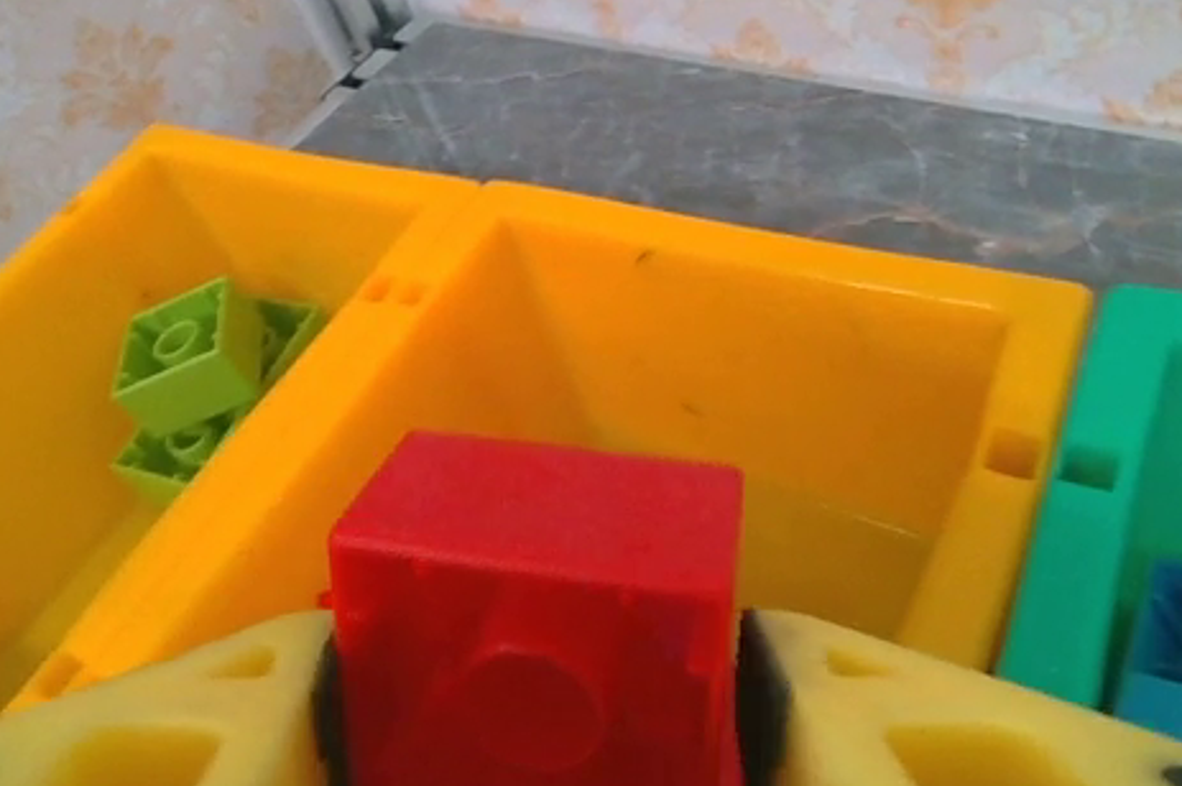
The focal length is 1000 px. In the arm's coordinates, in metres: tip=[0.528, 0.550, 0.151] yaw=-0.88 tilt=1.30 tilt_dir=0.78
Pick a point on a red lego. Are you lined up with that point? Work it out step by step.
Red lego: pixel (537, 677)
Where the gripper would land if lowered vertically: (555, 660)
Offset right in the image ≈ 0.004 m
Offset up in the image ≈ -0.010 m
Image right, in the arm's axes = (cos(yaw), sin(yaw)) = (cos(-0.88), sin(-0.88)) = (0.637, -0.771)
Image up, in the arm's axes = (-sin(yaw), cos(yaw)) = (0.771, 0.637)
Move = offset right × image right + offset up × image up = 0.004 × (0.637, -0.771) + (-0.010) × (0.771, 0.637) = (-0.005, -0.009) m
New position = tip + move = (0.528, 0.550) + (-0.005, -0.009) = (0.523, 0.541) m
Distance to move = √((-0.005)² + (-0.009)²) = 0.010 m
Lined up (within 0.02 m)? 0.010 < 0.02, so yes
